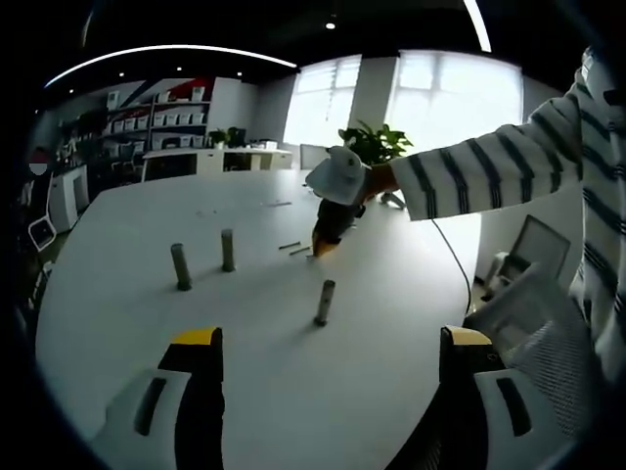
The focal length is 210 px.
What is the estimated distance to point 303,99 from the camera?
3.423 metres

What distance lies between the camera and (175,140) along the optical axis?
3407 millimetres

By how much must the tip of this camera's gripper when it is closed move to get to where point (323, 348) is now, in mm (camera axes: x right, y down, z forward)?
(-8, 65, 96)

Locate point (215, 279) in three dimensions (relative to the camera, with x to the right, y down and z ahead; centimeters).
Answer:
(-16.8, 6.0, 27.4)

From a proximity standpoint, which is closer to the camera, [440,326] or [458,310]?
[440,326]

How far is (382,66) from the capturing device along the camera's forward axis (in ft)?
6.902

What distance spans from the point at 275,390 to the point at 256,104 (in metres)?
6.053

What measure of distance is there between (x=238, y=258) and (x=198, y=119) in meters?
5.153

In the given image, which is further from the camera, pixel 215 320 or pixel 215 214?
pixel 215 214

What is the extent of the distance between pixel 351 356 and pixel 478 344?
0.529 feet

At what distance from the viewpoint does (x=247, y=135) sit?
4785 mm

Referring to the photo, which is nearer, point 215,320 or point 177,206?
point 215,320

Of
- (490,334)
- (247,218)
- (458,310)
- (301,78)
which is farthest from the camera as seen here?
(301,78)

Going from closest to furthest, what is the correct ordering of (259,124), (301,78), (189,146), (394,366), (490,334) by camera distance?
(394,366), (490,334), (301,78), (189,146), (259,124)

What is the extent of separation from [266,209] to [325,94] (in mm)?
3535

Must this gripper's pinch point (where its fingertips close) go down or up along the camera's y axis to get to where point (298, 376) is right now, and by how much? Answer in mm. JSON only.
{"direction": "down", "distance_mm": 79}

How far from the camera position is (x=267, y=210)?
0.567m

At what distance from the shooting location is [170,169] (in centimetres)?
336.0

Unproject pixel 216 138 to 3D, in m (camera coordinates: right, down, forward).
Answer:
(-1.723, -1.564, 2.610)

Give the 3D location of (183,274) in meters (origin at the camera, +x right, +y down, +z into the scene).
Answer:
(-0.196, 0.048, 0.229)

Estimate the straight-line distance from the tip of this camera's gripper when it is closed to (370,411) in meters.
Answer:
0.117

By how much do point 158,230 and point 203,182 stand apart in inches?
18.50

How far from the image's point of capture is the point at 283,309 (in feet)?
0.835

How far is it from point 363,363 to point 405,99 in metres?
2.936

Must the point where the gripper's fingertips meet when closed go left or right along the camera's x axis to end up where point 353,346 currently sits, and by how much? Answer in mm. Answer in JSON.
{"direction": "right", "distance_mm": 27}

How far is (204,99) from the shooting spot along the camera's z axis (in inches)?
139.61

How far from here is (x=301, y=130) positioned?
142.52 inches
